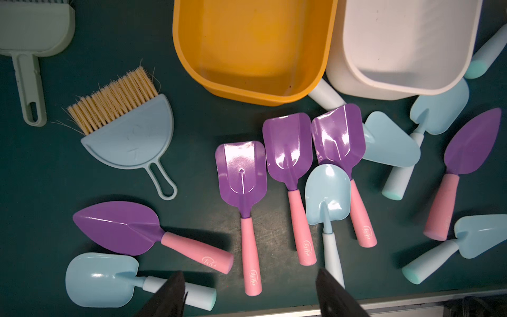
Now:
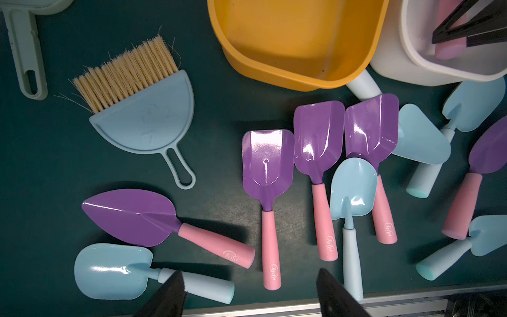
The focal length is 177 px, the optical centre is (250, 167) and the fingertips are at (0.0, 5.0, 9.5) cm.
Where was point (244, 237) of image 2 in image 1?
[226, 244]
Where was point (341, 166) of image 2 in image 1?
[313, 172]
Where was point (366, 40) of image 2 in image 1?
[318, 59]
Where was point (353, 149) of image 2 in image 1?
[325, 156]
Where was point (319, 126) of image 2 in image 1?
[289, 136]
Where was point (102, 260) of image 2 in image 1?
[91, 269]
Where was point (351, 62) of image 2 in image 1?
[309, 79]
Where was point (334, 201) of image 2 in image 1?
[309, 207]
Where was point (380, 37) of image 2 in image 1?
[329, 59]
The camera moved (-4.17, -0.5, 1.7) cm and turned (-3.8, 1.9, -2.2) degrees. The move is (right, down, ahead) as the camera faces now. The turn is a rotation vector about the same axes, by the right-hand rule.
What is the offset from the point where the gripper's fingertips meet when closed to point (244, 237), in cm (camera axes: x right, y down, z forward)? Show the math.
Same point in image 1: (226, 244)
Lens distortion: small
With the camera's turn undone = (226, 244) rotated by (3.8, -1.9, 2.2) degrees = (218, 230)
Disparity in x = 218 − 244 = -26 px
Pixels from centre = 218 − 250 = -32 px
Depth = (focal length × move right − pixels from centre × move ahead) ÷ disparity = (177 × (-4.17) − (-32) × 1.7) ÷ (-26) = (-738.09 − (-54.4)) ÷ (-26) = -683.69 ÷ (-26) = 26.3 cm
Right of the camera ≈ -1.0 cm
Down from the camera ≈ 9.6 cm
Offset = (right, down, depth) − fingertips = (-1.0, 9.6, 26.3) − (0.0, 5.0, 9.5) = (-1.0, 4.6, 16.8) cm
Would closing now pinch that exact spot? no
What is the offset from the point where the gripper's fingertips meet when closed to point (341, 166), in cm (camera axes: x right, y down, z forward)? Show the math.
Same point in image 1: (313, 172)
Lens distortion: small
With the camera's turn undone = (313, 172) rotated by (3.8, -1.9, 2.2) degrees = (306, 163)
Disparity in x = 306 − 341 = -35 px
Pixels from centre = 306 − 250 = 56 px
Depth = (focal length × move right − pixels from centre × move ahead) ÷ disparity = (177 × (-4.17) − 56 × 1.7) ÷ (-35) = (-738.09 − 95.2) ÷ (-35) = -833.29 ÷ (-35) = 23.8 cm
Right of the camera = (x − centre x) × depth ÷ focal length = (341 − 250) × 23.8 ÷ 177 = 12.2 cm
Down from the camera = (y − centre y) × depth ÷ focal length = (166 − 167) × 23.8 ÷ 177 = -0.1 cm
Offset = (right, down, depth) − fingertips = (12.2, -0.1, 23.8) − (0.0, 5.0, 9.5) = (12.2, -5.1, 14.3) cm
Would closing now pinch that exact spot? no
